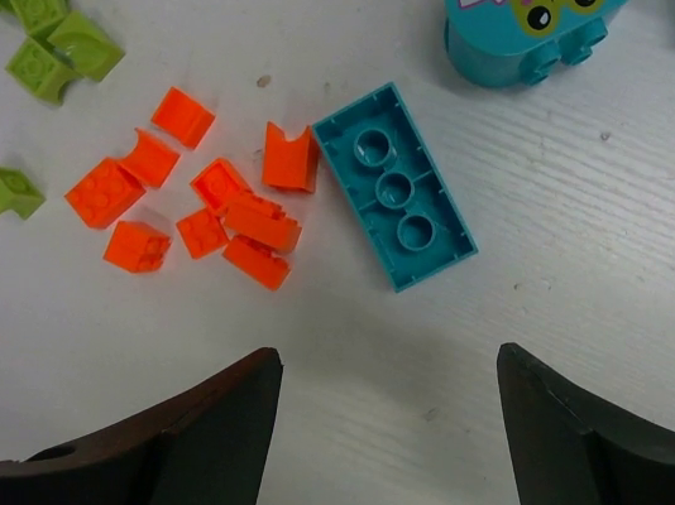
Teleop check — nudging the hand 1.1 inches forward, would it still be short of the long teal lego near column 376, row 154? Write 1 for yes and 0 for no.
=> 1
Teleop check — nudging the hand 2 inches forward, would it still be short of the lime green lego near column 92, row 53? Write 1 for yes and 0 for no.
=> 1
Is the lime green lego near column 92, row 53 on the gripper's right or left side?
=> Left
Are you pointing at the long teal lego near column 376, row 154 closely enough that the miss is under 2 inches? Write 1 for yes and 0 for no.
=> 1
